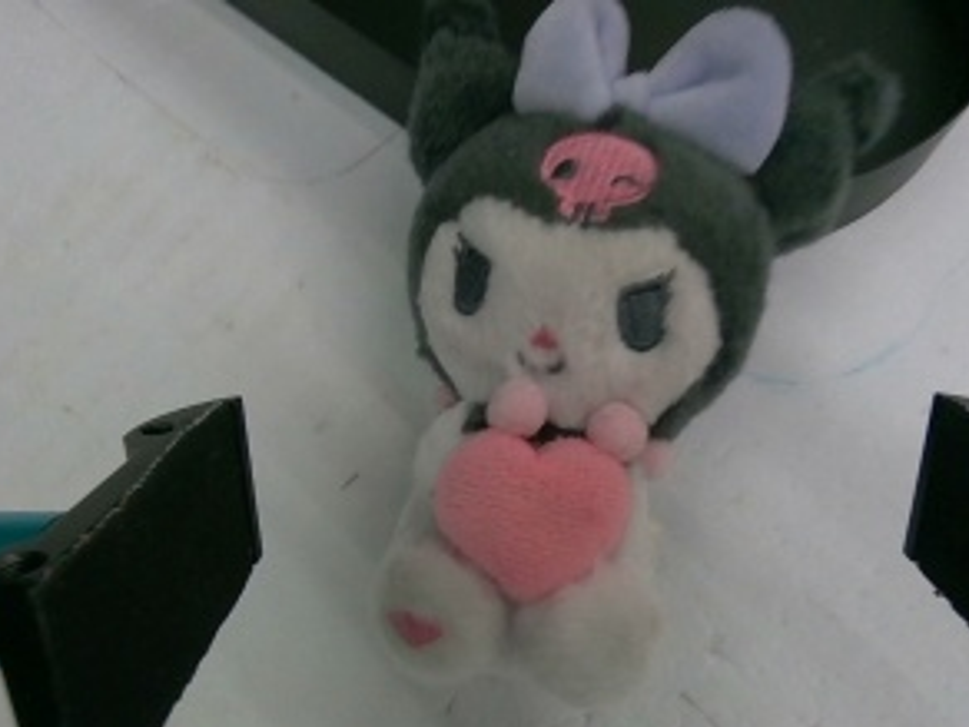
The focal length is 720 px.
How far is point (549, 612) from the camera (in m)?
0.109
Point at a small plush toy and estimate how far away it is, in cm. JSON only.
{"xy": [625, 187], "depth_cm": 11.3}
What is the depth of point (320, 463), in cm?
16.4
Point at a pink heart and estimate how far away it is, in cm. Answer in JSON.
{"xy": [532, 502], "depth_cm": 10.7}
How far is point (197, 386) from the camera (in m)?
0.171
